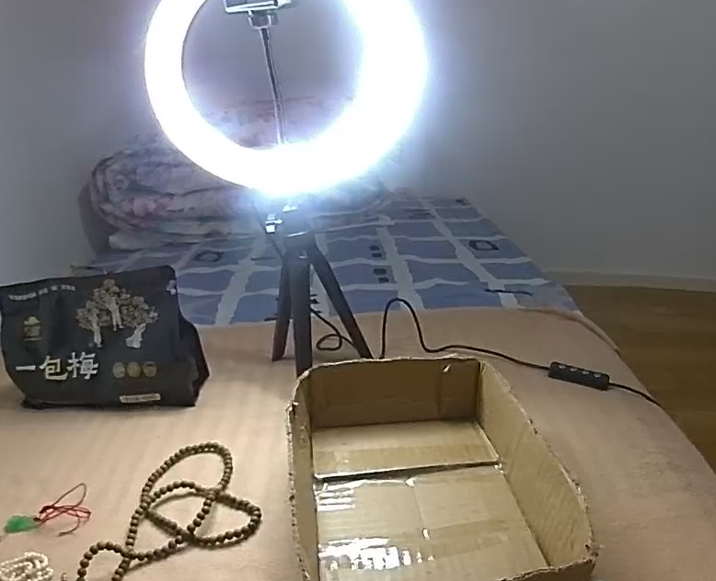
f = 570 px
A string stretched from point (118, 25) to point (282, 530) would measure 64 in.
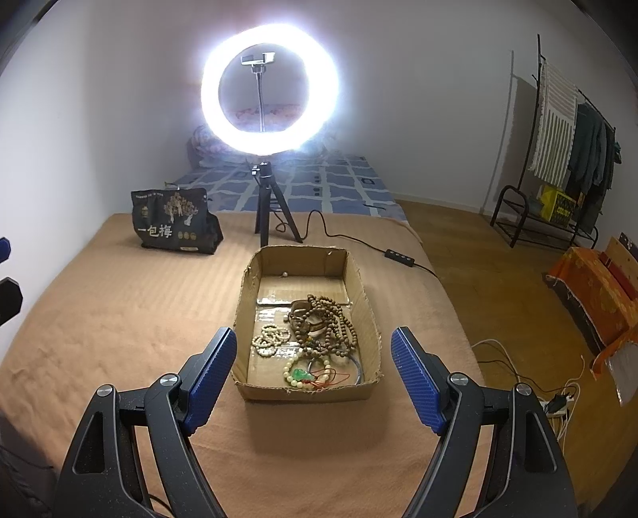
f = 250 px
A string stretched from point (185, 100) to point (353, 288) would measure 49 in.
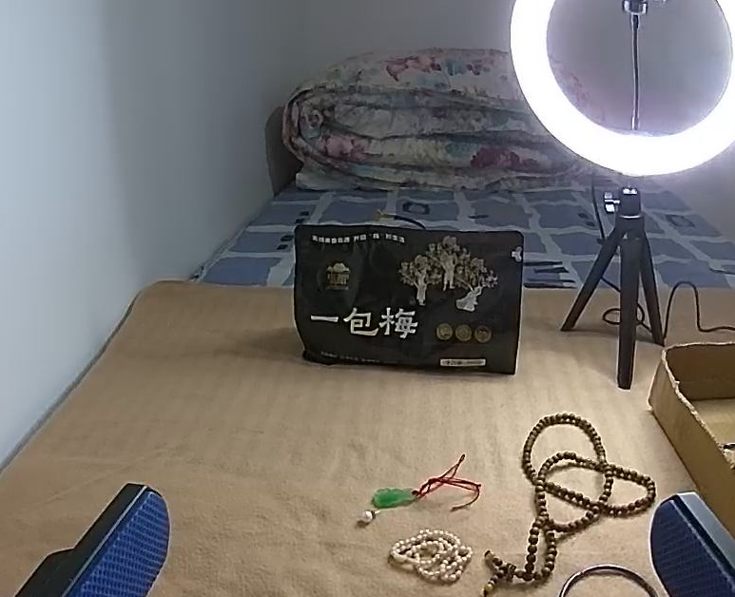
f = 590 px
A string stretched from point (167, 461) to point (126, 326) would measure 11 in.
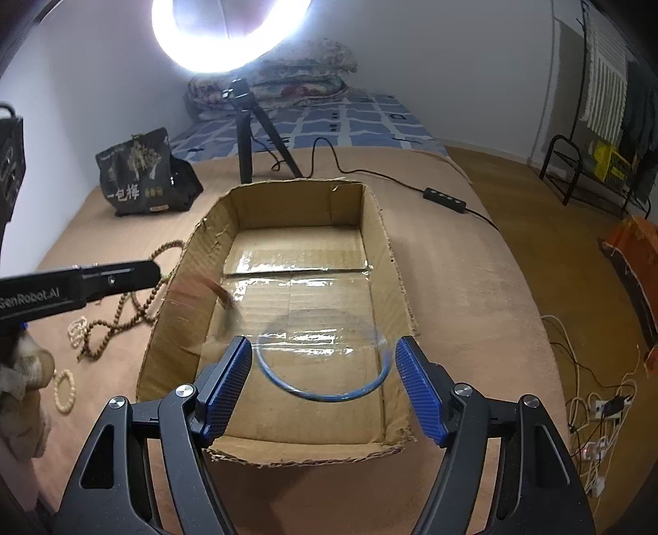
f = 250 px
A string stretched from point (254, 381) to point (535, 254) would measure 41 in.
